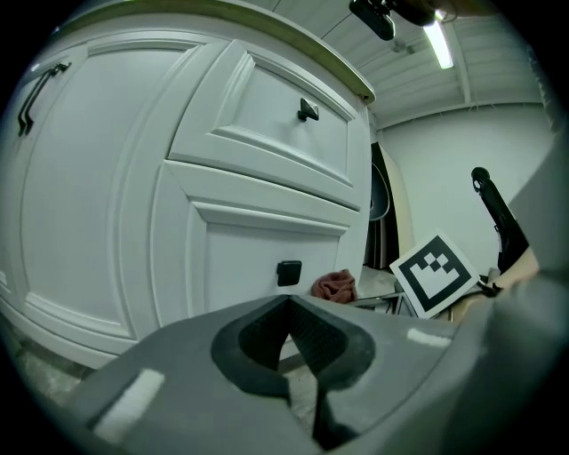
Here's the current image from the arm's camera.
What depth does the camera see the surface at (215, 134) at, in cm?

approximately 10.7 cm

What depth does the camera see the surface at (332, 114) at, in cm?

approximately 19.1 cm

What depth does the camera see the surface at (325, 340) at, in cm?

approximately 6.4 cm

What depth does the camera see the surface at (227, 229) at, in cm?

approximately 12.5 cm

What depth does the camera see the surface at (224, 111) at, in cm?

approximately 10.7 cm

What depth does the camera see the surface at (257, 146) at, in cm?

approximately 12.9 cm

